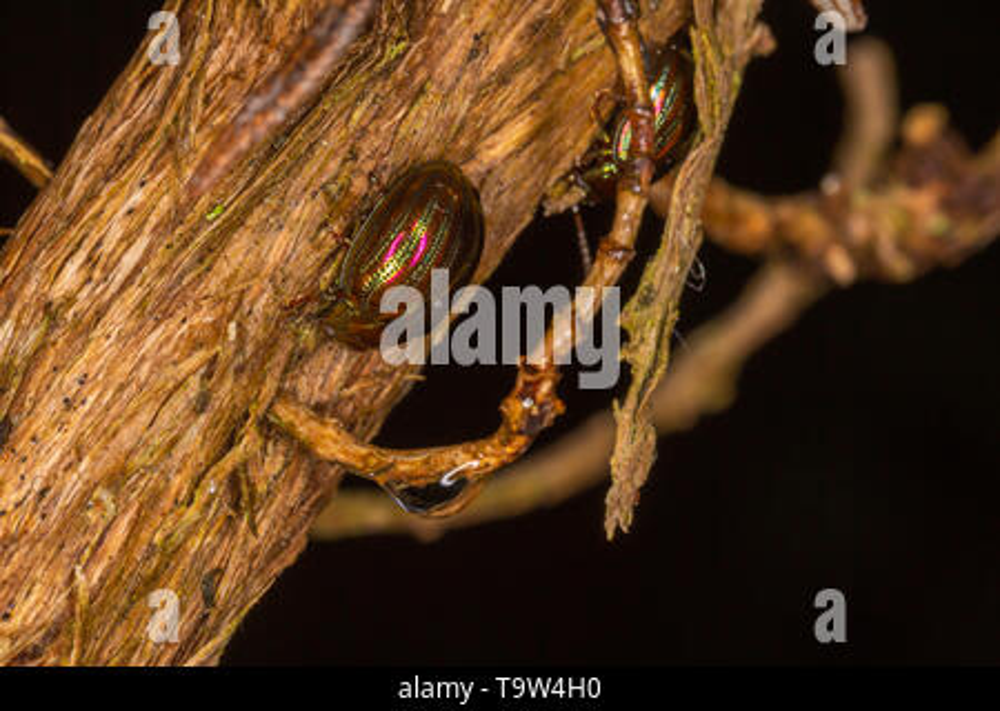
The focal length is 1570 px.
Query: For this image, determine the depth of the slender brown twig at [596, 436].
Result: About 7.2 centimetres.
Query: How far off is the beetle shell at [405, 247] from whoever took this picture?
Result: About 5.3 centimetres.
Query: Camera-to-water droplet range?
Result: About 5.3 centimetres.
Query: How far is the beetle shell at [405, 247] away from the water droplet at [432, 496]?
Result: About 0.8 centimetres.
Query: what's the real distance the spot at [721, 209] to the slender brown twig at [596, 436]
Result: About 1.8 centimetres.
Query: Need depth of the spot at [172, 243] from the camera.
Result: About 5.1 centimetres.
